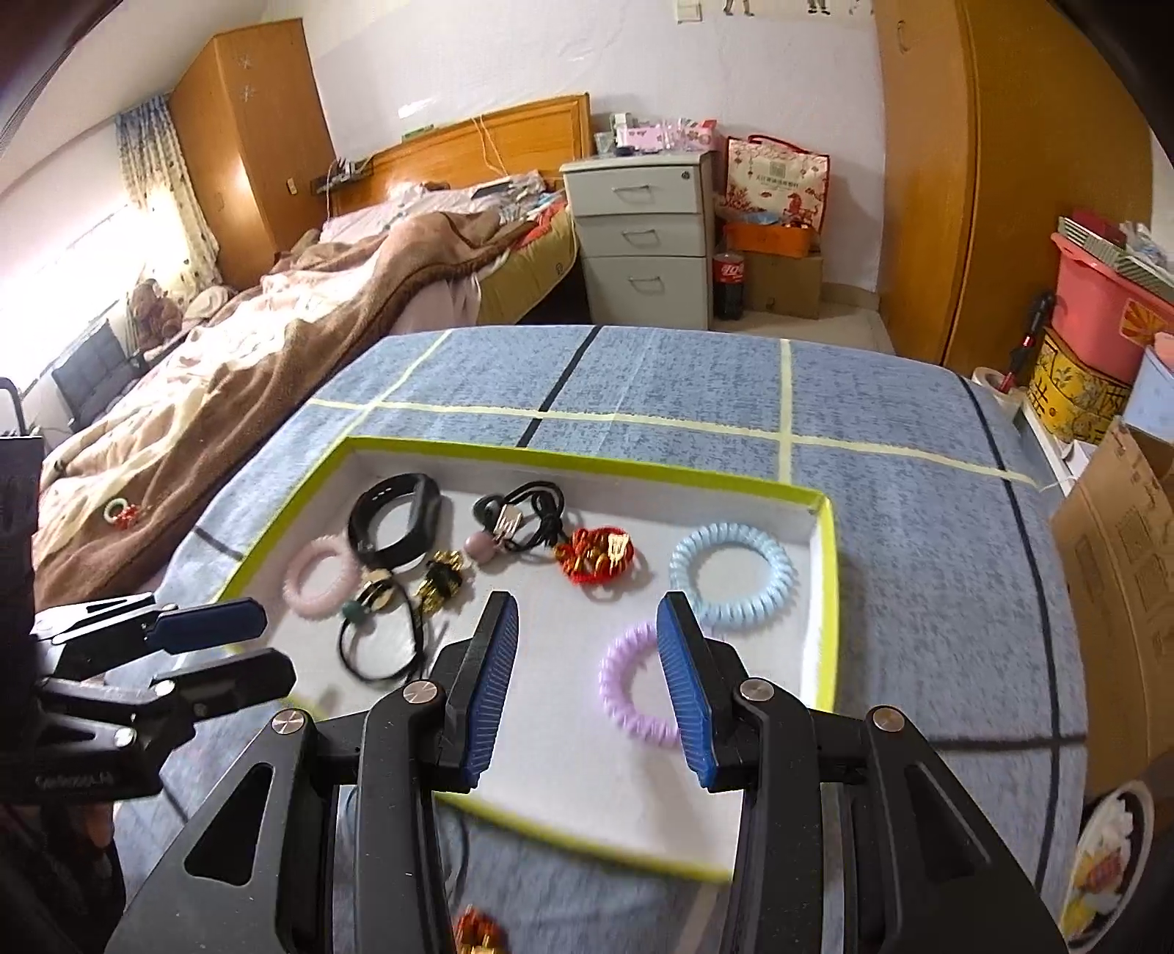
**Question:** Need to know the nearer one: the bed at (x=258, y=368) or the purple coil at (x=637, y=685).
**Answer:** the purple coil

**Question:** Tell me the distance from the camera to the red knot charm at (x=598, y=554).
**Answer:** Maybe 19.0 centimeters.

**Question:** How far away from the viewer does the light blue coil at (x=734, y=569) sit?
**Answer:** Somewhere near 18.8 centimeters.

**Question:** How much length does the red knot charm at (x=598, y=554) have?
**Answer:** I'd put the red knot charm at (x=598, y=554) at 3.6 centimeters.

